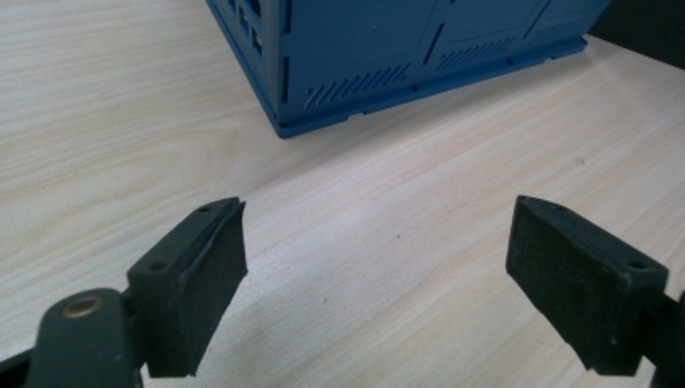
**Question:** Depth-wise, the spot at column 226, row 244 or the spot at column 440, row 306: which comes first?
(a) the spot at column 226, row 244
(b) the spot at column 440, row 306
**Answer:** a

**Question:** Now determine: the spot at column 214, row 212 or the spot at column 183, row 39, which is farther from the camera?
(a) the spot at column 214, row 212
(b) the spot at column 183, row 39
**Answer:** b

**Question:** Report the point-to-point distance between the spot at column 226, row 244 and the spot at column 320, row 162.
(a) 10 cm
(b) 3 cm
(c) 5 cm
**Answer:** a

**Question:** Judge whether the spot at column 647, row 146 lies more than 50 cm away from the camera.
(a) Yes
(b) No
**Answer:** b

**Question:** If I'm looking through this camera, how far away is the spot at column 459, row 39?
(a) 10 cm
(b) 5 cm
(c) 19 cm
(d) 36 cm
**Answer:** c

